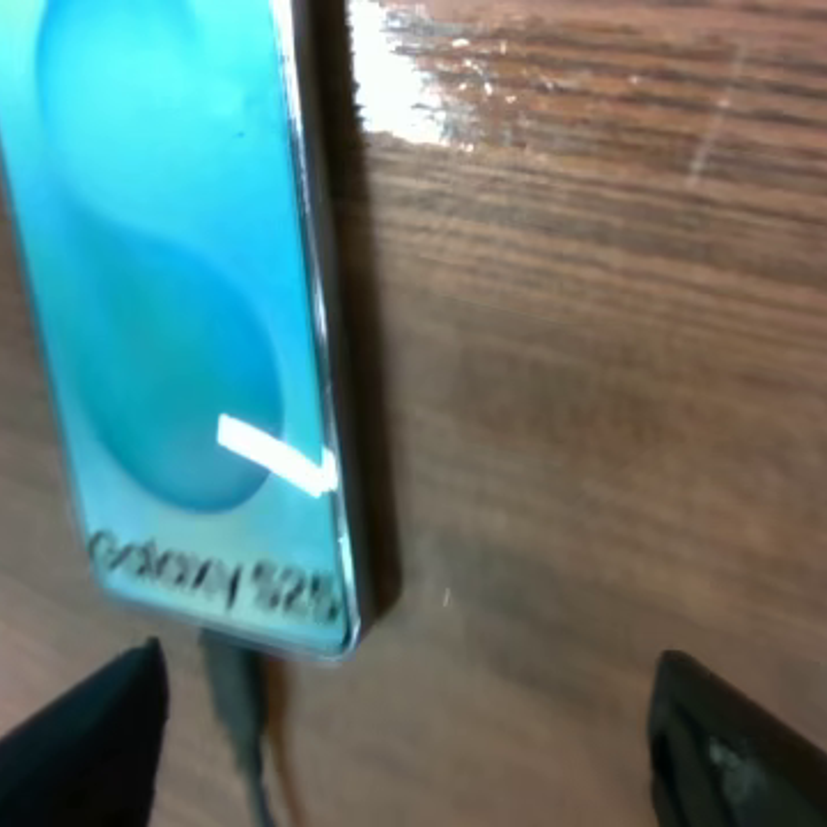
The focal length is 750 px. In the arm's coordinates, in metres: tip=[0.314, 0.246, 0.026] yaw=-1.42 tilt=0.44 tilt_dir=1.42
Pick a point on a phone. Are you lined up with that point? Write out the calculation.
Phone: pixel (148, 93)
Where the gripper would land: (492, 565)
Offset right in the image ~ -0.057 m
Offset up in the image ~ 0.074 m
Image right, in the arm's axes = (cos(yaw), sin(yaw)) = (cos(-1.42), sin(-1.42)) = (0.150, -0.989)
Image up, in the arm's axes = (-sin(yaw), cos(yaw)) = (0.989, 0.150)
Move = offset right * image right + offset up * image up = -0.057 * (0.150, -0.989) + 0.074 * (0.989, 0.150) = (0.065, 0.067) m
New position = tip + move = (0.314, 0.246) + (0.065, 0.067) = (0.379, 0.313) m
Length of the move = sqrt(0.065**2 + 0.067**2) = 0.093 m
Lined up (within 0.02 m)? 0.093 >= 0.02, so no
